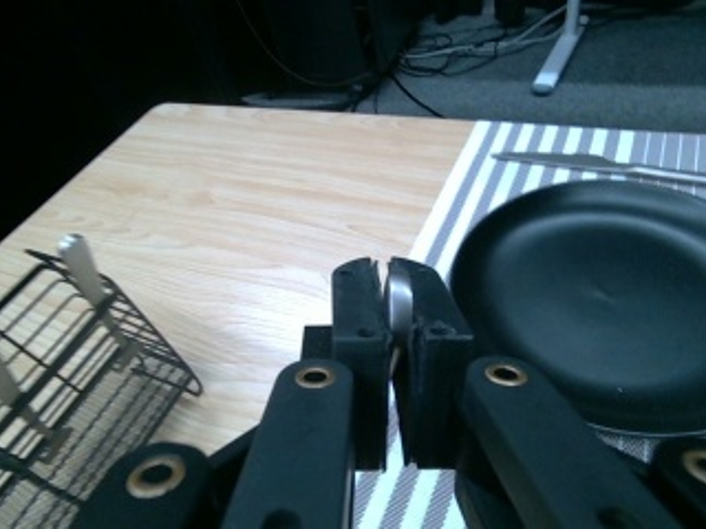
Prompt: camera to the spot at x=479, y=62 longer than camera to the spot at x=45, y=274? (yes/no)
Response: yes

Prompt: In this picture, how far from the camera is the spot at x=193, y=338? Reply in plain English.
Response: In this image, the depth of the spot at x=193, y=338 is roughly 0.406 meters.

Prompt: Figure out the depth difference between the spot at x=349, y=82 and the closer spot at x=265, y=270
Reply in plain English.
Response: From the camera, the spot at x=349, y=82 is more distant than the spot at x=265, y=270 by 1.293 meters.

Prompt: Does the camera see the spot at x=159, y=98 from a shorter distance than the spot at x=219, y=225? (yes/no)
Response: no

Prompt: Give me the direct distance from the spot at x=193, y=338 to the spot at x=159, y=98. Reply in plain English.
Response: As the crow flies, the spot at x=193, y=338 to the spot at x=159, y=98 is 1.464 meters.

